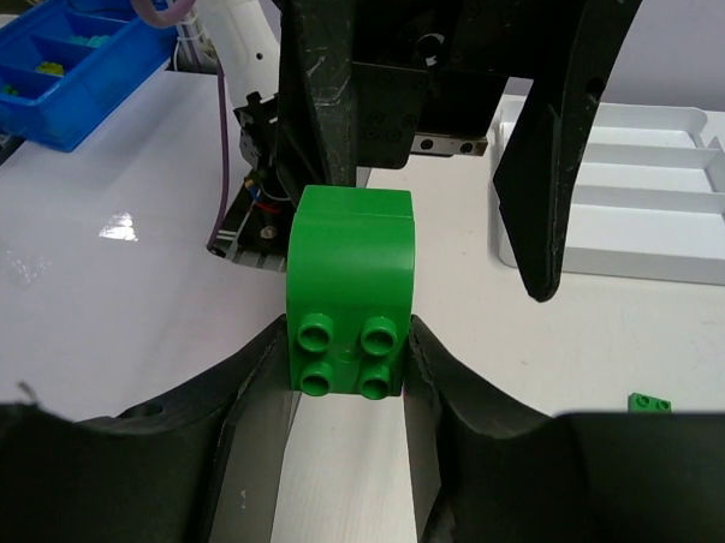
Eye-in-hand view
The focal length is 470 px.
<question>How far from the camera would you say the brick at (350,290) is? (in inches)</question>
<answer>4.6</answer>
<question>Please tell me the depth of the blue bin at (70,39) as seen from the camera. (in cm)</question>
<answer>84.4</answer>
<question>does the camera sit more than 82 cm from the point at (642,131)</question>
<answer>no</answer>
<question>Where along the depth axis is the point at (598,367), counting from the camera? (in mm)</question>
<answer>442</answer>
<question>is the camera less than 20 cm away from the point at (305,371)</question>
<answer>yes</answer>
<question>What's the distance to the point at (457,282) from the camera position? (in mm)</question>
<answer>511</answer>
